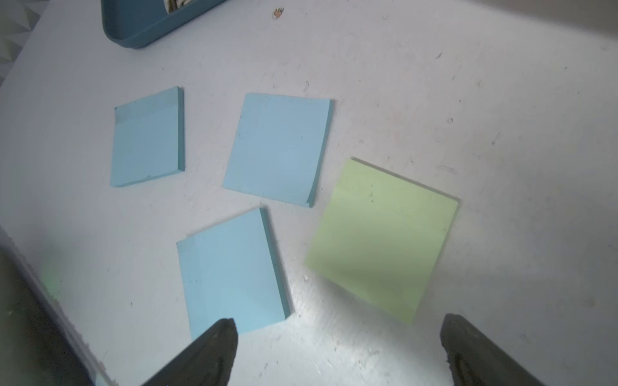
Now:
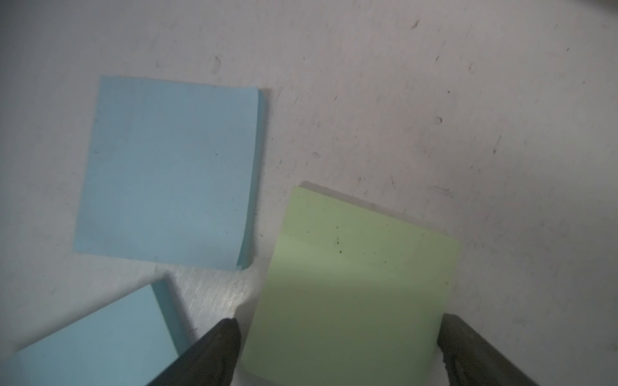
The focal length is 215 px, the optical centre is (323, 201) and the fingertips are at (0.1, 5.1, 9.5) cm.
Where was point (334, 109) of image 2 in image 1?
[376, 113]
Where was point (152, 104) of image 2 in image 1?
[269, 108]
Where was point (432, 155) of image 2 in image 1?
[442, 144]
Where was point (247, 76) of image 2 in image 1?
[323, 92]
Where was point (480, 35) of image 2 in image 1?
[489, 60]
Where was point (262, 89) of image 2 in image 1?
[332, 100]
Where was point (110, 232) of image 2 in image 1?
[241, 178]
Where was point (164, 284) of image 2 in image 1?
[265, 211]
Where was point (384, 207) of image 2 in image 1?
[404, 177]
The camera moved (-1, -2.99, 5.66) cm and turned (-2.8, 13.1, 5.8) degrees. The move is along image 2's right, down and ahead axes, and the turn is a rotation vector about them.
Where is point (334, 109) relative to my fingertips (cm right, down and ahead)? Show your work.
Same point in image 1: (376, 113)
Lens distortion: small
Without the rotation = (376, 113) rotated by (2.8, -13.1, -5.8) degrees = (317, 100)
Disparity in x = 317 - 334 = -17 px
Pixels from centre = 317 - 323 = -6 px
Depth = (focal length * move right - pixels from centre * move ahead) / disparity = (215 * (-1) - (-6) * 5.66) / (-17) = (-215 - (-33.96)) / (-17) = -181.04 / (-17) = 10.6 cm
Right of the camera: about 0.5 cm
Down from the camera: about -4.2 cm
From the fingertips = (right, down, depth) - fingertips = (0.5, -4.2, 10.6) - (0.1, 5.1, 9.5) = (0.4, -9.3, 1.1) cm
Would closing now pinch that exact spot? no
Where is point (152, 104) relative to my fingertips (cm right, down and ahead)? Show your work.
Same point in image 1: (269, 108)
Lens distortion: small
Without the rotation = (269, 108) rotated by (2.8, -13.1, -5.8) degrees = (199, 95)
Disparity in x = 199 - 152 = 47 px
Pixels from centre = 199 - 323 = -124 px
Depth = (focal length * move right - pixels from centre * move ahead) / disparity = (215 * (-1) - (-124) * 5.66) / 47 = (-215 - (-701.84)) / 47 = 486.84 / 47 = 10.4 cm
Right of the camera: about -8.3 cm
Down from the camera: about -4.4 cm
From the fingertips = (right, down, depth) - fingertips = (-8.3, -4.4, 10.4) - (0.1, 5.1, 9.5) = (-8.4, -9.5, 0.9) cm
Would closing now pinch that exact spot? no
